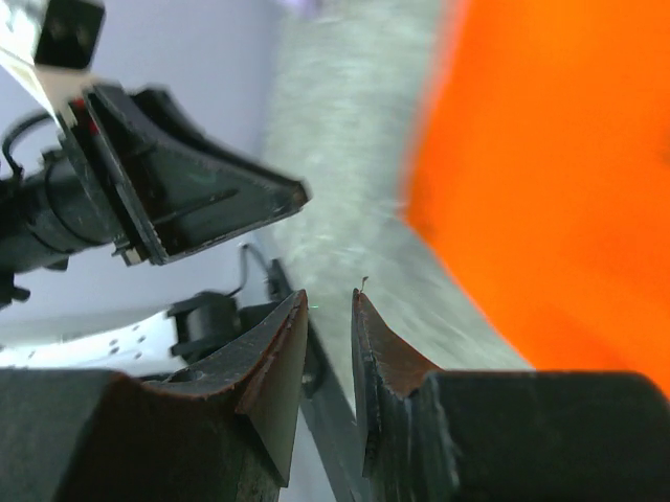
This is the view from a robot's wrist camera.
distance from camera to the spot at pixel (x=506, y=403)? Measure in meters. 0.032 meters
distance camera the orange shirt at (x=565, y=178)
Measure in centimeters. 18.5 centimeters
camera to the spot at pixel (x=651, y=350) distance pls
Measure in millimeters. 159 millimeters
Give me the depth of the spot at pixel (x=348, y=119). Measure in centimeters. 38.9 centimeters
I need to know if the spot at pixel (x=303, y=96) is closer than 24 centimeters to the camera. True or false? false
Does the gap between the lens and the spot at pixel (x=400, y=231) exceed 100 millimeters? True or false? true
